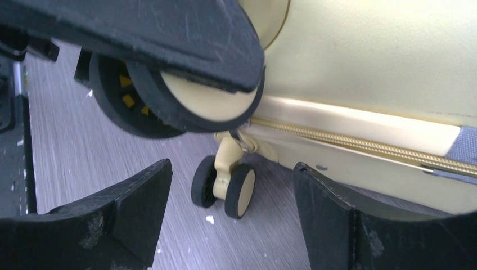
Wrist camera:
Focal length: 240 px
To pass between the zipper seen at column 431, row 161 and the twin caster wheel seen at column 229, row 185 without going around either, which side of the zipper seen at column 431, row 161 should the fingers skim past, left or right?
left
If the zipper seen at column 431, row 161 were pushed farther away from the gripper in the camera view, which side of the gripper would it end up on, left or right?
right
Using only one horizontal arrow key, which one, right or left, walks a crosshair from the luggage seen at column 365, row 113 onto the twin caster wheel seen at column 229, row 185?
left
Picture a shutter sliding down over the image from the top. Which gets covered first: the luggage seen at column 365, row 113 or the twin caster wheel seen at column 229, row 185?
the luggage
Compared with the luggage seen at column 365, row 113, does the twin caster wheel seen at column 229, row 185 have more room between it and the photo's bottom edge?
no
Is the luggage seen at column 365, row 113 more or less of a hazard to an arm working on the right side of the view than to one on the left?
more
